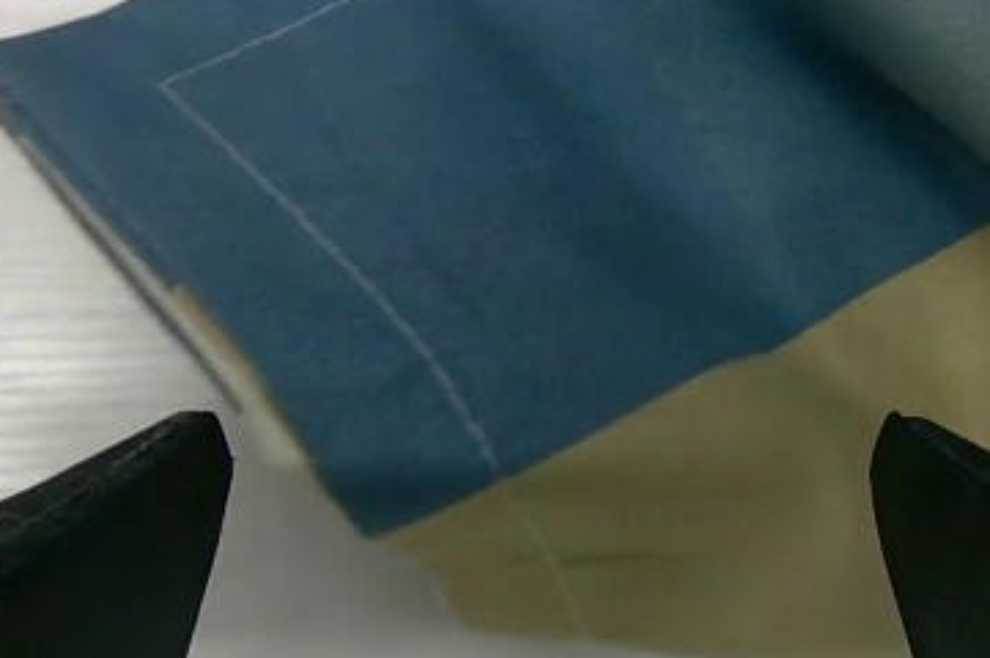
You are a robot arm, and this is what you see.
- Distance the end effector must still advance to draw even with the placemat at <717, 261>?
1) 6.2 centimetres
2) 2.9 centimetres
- 1)
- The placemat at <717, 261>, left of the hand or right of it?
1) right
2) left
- 1)
